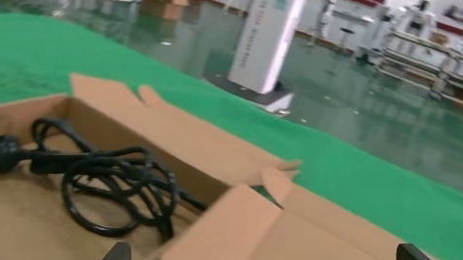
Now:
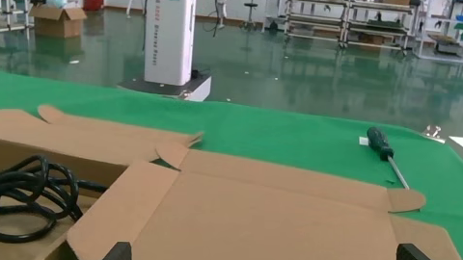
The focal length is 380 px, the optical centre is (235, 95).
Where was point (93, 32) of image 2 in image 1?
[188, 19]
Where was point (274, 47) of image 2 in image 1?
[359, 79]
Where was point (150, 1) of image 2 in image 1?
[255, 4]
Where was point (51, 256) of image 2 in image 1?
out of view
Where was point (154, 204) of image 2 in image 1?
[253, 244]
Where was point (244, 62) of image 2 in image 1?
[326, 86]
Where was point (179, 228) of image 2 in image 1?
out of view
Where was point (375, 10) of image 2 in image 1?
out of view
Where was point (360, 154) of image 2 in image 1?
out of view
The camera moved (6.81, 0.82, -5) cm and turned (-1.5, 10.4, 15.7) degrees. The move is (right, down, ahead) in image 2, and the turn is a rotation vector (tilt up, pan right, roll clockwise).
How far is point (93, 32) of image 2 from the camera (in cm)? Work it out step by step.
Match in image 1: (188, 19)
Lens distortion: small
Without the rotation = (188, 19) rotated by (1.5, -10.4, -15.7) degrees = (94, 31)
Shift in x = 94 - 93 = 1 px, too small to triangulate
Depth ≈ 539.7 cm
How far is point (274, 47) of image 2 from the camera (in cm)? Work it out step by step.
Match in image 1: (359, 79)
Lens distortion: small
Without the rotation = (359, 79) rotated by (1.5, -10.4, -15.7) degrees = (277, 47)
Shift in x = 277 - 274 = 3 px, too small to triangulate
Depth ≈ 557.4 cm
